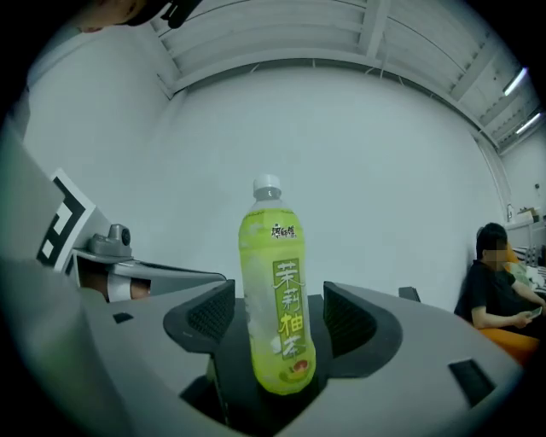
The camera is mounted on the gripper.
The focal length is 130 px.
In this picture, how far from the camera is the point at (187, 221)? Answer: About 49.4 cm.
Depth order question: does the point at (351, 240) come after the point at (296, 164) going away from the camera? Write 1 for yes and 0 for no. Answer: 0
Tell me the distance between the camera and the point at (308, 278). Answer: About 40.1 cm.
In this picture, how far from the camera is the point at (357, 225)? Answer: About 42.6 cm.
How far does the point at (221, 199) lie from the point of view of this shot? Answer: About 49.9 cm.
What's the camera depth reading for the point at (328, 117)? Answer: About 55.7 cm.
